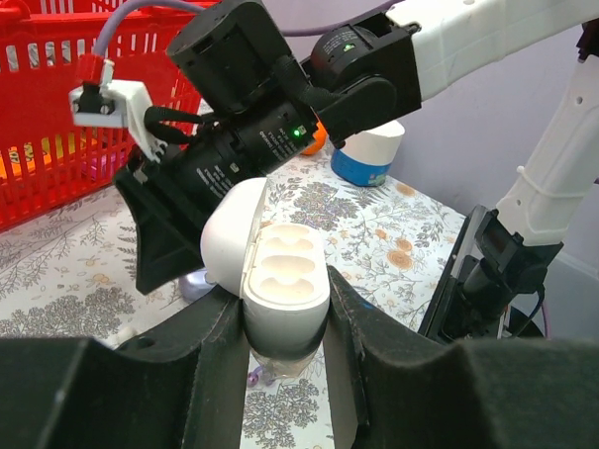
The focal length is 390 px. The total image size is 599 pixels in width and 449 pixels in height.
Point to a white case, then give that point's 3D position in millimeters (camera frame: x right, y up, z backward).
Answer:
(282, 281), at (-5, -15, -105)

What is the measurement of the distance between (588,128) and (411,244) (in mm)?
307

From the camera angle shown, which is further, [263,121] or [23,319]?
[23,319]

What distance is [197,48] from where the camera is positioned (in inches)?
9.49

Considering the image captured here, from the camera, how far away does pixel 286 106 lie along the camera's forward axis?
281mm

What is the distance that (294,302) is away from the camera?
0.320 feet

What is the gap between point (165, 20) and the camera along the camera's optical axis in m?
0.424

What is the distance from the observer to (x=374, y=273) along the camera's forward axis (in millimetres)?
547

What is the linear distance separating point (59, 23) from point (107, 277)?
251 mm

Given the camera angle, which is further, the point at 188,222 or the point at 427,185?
the point at 427,185

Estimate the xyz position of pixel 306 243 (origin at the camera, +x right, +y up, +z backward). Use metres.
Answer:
(0.002, -0.006, -0.126)

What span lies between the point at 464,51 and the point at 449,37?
18 millimetres

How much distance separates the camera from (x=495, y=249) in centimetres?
47.2

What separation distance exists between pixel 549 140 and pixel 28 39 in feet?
1.608

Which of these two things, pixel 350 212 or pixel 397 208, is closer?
pixel 350 212

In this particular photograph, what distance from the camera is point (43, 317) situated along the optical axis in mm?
364

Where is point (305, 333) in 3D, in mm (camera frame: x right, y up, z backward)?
(2, -28, -100)

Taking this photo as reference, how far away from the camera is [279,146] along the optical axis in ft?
0.961
